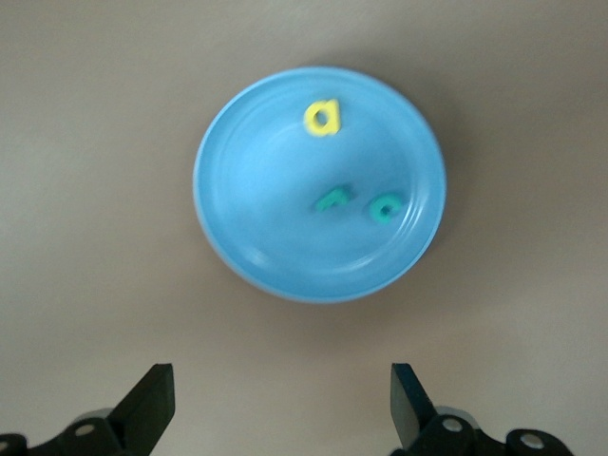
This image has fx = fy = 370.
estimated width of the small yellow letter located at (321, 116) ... 2.6 cm.
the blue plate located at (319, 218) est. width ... 19.3 cm.
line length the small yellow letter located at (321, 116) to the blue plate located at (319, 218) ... 8.6 cm.
